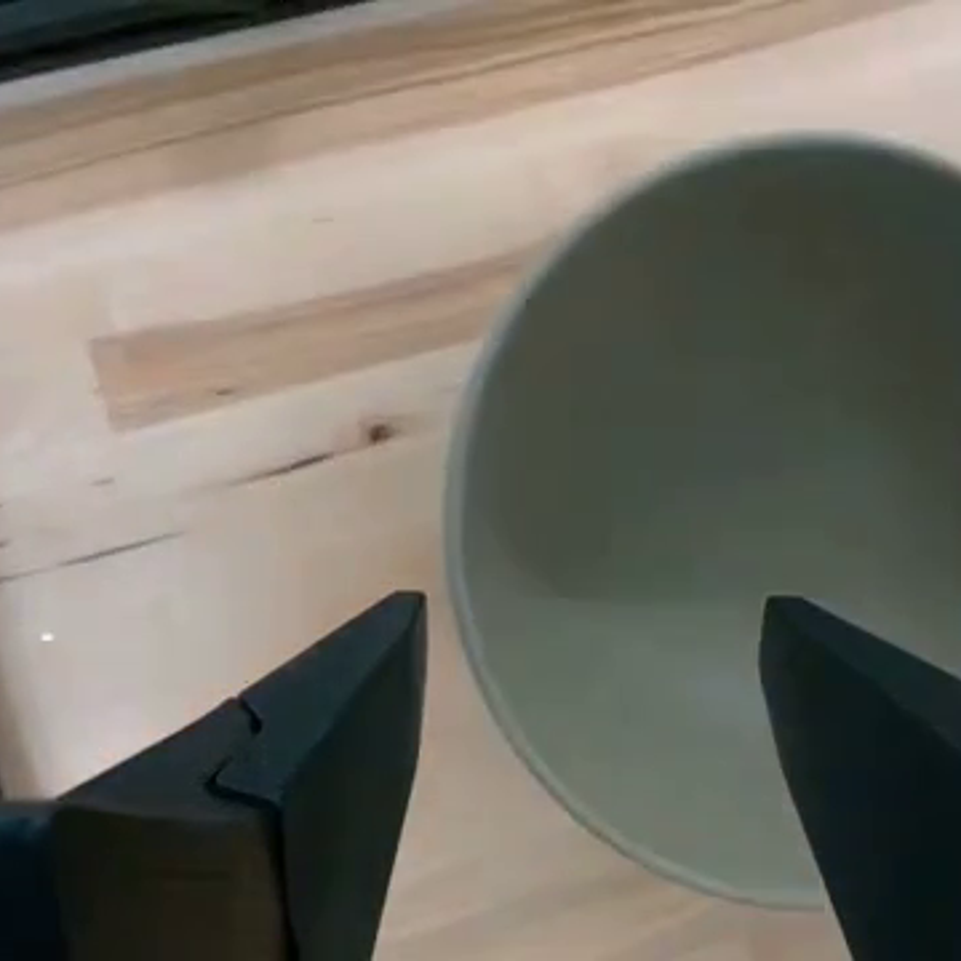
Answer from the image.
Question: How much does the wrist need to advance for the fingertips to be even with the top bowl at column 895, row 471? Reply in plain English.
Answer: Approximately 4.4 inches.

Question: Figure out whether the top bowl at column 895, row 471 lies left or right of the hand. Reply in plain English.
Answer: Right, judging by the image.

